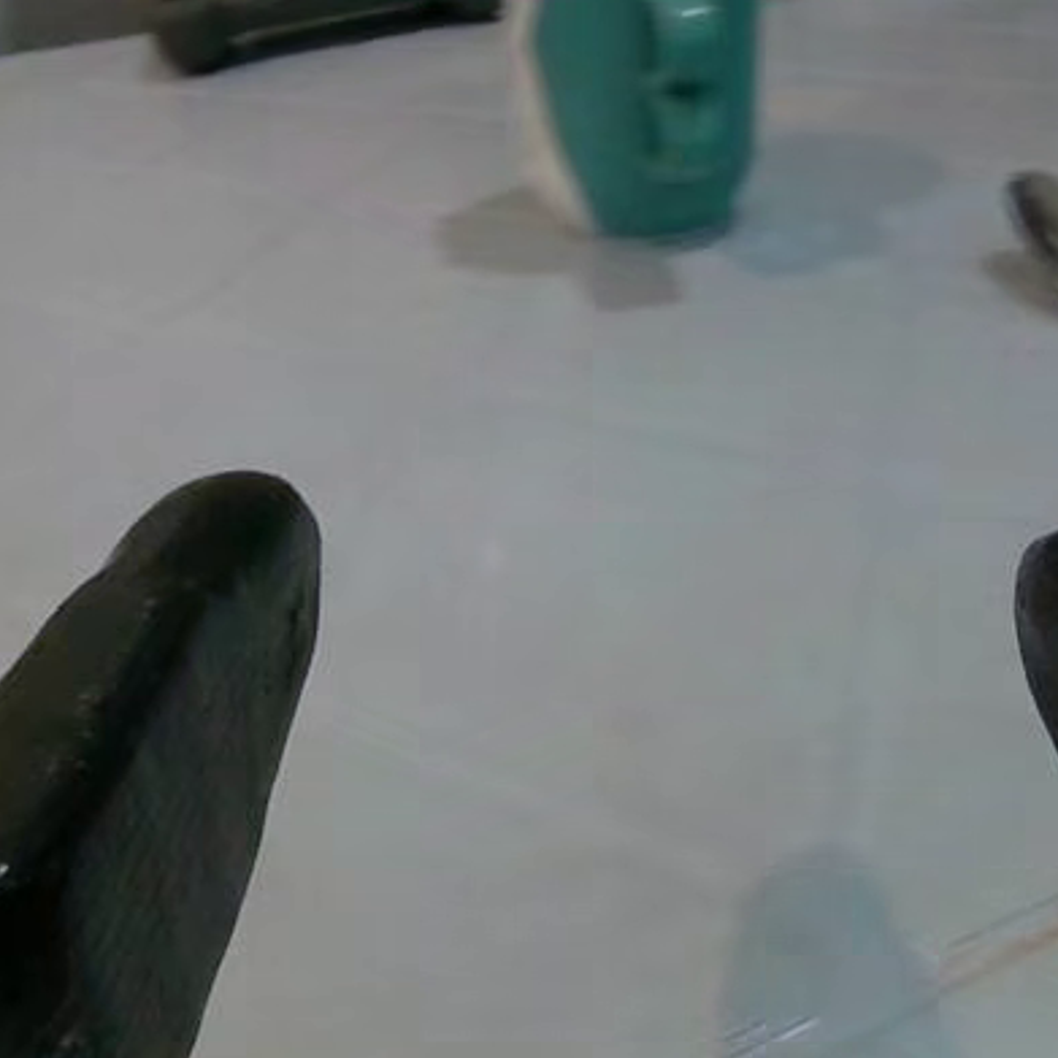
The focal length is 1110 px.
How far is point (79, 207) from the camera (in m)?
0.419
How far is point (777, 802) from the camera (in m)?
0.172
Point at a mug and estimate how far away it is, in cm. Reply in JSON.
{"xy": [648, 63], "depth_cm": 29.6}
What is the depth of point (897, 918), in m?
0.155
